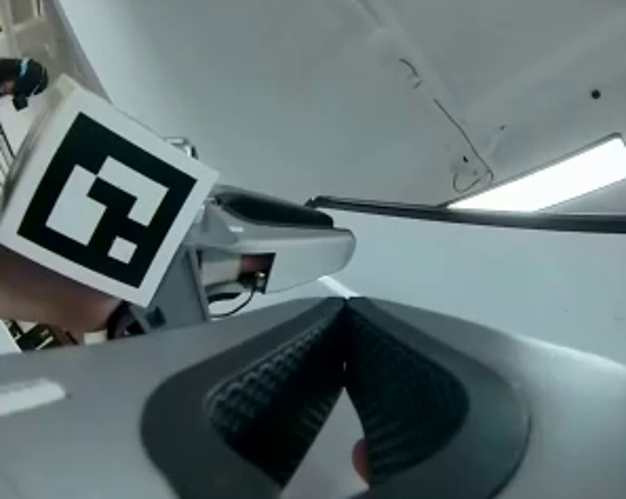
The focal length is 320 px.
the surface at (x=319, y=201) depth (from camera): 16.6 in
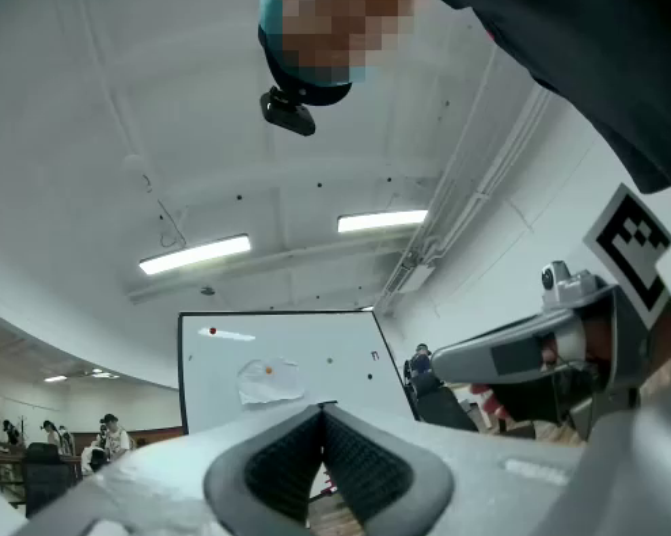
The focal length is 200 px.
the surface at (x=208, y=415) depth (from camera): 22.0 in
